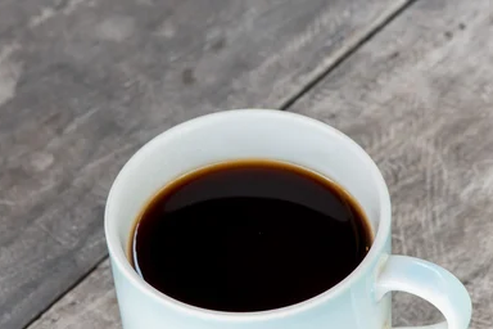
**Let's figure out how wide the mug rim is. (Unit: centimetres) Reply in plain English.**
Best guess: 8.4 cm.

